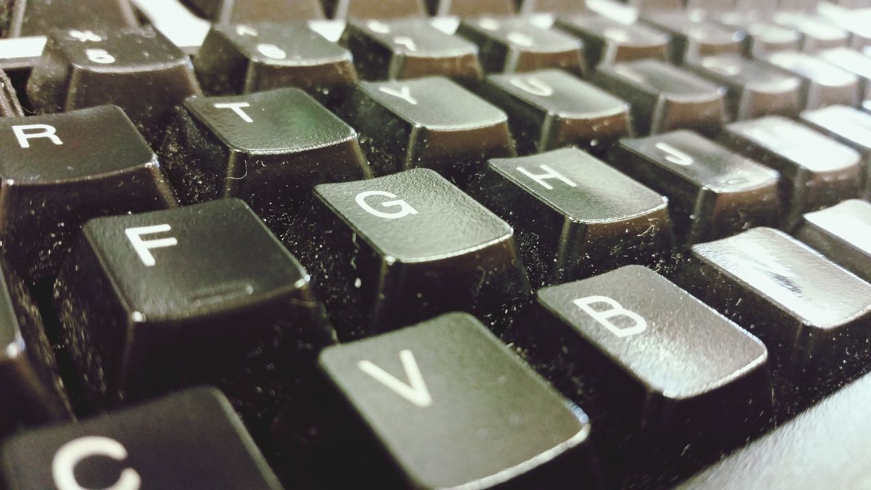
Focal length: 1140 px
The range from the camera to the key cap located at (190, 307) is 2.9 inches.
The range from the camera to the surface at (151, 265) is 3.1 inches.
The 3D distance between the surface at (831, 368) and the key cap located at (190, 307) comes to 2.0 inches.
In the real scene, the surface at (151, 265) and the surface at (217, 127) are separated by 0.9 inches, point to point.
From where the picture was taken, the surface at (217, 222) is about 3.3 inches away.
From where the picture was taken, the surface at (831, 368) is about 3.6 inches away.
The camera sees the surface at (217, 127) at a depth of 3.8 inches.
